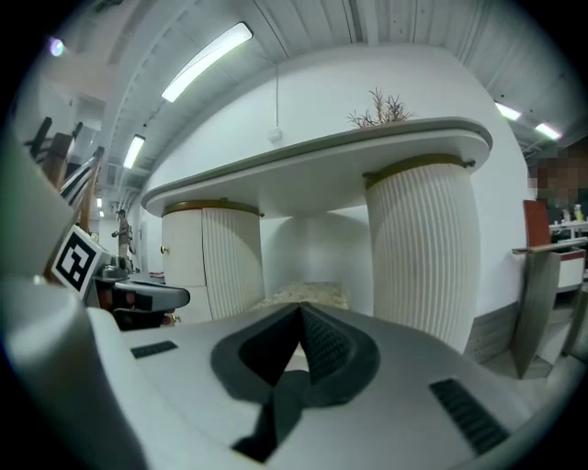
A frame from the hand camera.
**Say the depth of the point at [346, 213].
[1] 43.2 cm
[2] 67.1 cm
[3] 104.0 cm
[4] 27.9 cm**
2

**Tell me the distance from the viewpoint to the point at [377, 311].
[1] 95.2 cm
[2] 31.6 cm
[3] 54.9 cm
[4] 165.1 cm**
2

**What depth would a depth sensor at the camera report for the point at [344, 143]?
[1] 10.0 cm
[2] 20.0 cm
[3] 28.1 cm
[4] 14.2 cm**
2

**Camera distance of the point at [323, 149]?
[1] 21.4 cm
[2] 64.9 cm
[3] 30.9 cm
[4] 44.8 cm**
1

